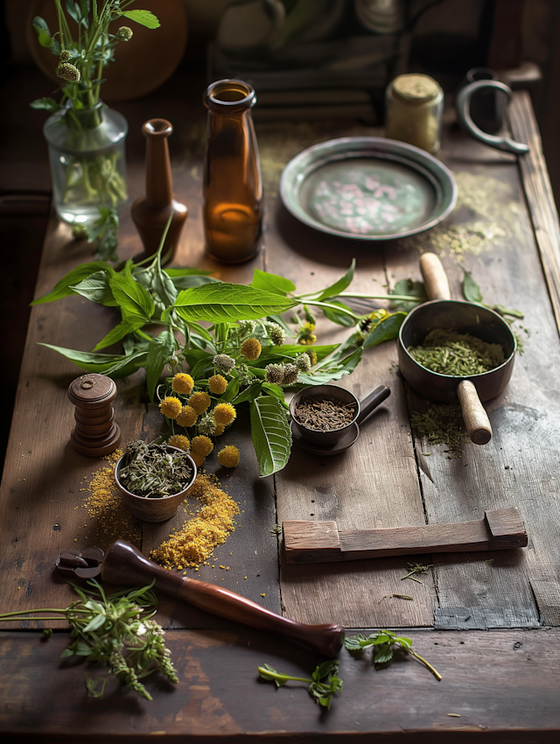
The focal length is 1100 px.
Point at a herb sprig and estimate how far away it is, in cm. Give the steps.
Position in the image: (385, 648)
Endpoints: (346, 638), (440, 674)
Span in pixels = sqrt((440 - 346)^2 + (674 - 638)^2) = 101 px
Actual span: about 9.1 cm
Distance = focal length * actual span / span in pixels = 1100 * 9.1 / 101 = 99.1 cm
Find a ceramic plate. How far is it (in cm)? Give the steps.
Position in the image: (367, 187)
Endpoints: (280, 184), (455, 193)
Span in pixels = sqrt((455 - 280)^2 + (193 - 184)^2) = 175 px
Actual span: about 23.9 cm
Distance = focal length * actual span / span in pixels = 1100 * 23.9 / 175 = 150.2 cm
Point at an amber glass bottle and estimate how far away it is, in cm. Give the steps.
Position in the image: (232, 174)
Endpoints: (228, 80), (234, 262)
Span in pixels = sqrt((234 - 228)^2 + (262 - 80)^2) = 182 px
Actual span: about 21.7 cm
Distance = focal length * actual span / span in pixels = 1100 * 21.7 / 182 = 131.2 cm
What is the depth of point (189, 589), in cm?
102.0
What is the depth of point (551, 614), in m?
1.029
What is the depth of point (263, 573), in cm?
105.6
